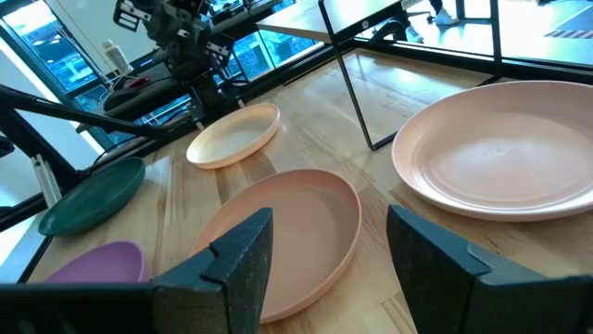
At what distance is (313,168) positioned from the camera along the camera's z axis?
0.395 meters

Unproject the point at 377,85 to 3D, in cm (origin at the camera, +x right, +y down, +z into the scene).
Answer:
(12.9, -14.1, 51.6)

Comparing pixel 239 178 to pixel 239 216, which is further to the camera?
pixel 239 178

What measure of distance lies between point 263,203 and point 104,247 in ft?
0.715

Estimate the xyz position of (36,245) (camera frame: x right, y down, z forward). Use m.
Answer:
(-0.475, 0.138, 0.531)

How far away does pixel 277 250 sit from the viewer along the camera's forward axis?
304 millimetres

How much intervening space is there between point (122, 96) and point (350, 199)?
39.42 inches

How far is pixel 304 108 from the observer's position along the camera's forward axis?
0.562m

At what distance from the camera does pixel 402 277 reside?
0.091 meters

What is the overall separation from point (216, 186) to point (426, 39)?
1.518 ft

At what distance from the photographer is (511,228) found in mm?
229

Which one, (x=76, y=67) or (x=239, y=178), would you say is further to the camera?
(x=76, y=67)

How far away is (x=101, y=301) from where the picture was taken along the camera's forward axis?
1.37 inches

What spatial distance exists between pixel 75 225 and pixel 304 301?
443 millimetres

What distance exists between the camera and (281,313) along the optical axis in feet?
0.741

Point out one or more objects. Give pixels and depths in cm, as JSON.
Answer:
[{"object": "pink plate", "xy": [505, 148], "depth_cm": 29.3}, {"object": "terracotta plate", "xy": [287, 232], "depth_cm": 31.8}]

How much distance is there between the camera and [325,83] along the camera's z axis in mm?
620

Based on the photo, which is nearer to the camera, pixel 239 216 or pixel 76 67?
pixel 239 216
